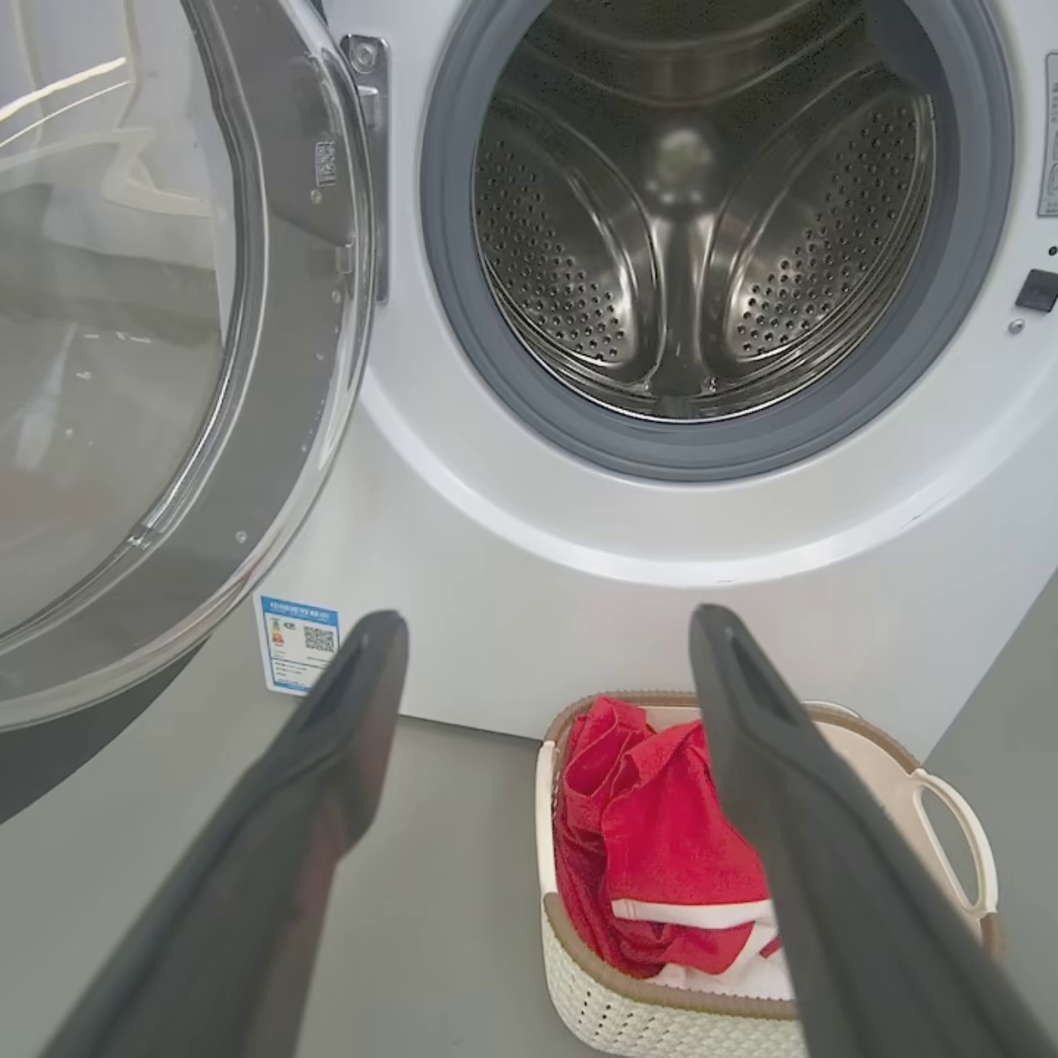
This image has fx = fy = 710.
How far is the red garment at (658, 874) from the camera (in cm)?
48.9
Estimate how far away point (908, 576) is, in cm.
54.5
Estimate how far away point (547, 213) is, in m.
0.800
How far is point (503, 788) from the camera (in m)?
0.681
